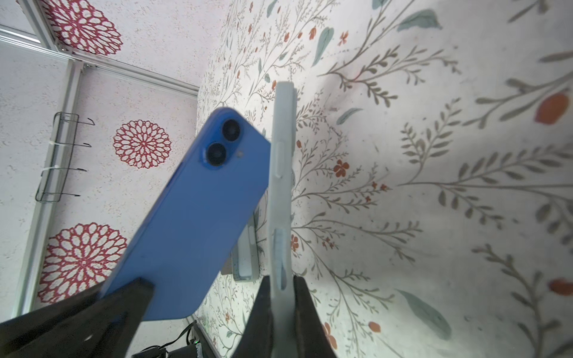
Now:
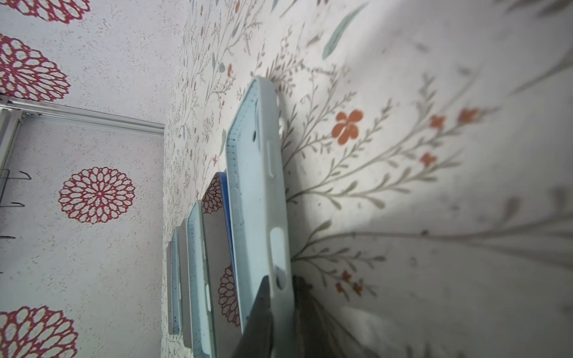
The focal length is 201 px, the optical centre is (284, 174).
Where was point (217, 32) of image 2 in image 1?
[266, 42]
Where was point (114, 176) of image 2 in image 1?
[154, 130]
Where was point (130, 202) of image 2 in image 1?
[167, 154]
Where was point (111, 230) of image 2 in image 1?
[152, 175]
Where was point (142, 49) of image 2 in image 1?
[188, 18]
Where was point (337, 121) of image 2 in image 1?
[337, 163]
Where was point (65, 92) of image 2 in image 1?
[118, 49]
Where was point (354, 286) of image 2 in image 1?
[330, 244]
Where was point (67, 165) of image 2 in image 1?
[118, 115]
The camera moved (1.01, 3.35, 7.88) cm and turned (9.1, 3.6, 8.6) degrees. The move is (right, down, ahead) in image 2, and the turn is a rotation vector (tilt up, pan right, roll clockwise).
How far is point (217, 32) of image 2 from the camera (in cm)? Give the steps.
Same point in image 1: (266, 42)
Lens distortion: small, but non-square pixels can throw off triangulation
Estimated depth ≈ 23.9 cm
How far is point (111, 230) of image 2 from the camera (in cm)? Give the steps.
Same point in image 1: (152, 175)
Lens distortion: small
With the camera's turn undone = (152, 175) rotated by (-9.1, -3.6, -8.6) degrees = (134, 230)
Parallax in x = 134 - 111 = 23 px
Pixels from centre = 134 - 284 = -150 px
Depth = (focal length × move right - pixels from centre × move ahead) / parallax = (201 × 1.01 - (-150) × 7.88) / 23 = (203.01 - (-1182)) / 23 = 1385.01 / 23 = 60.2 cm
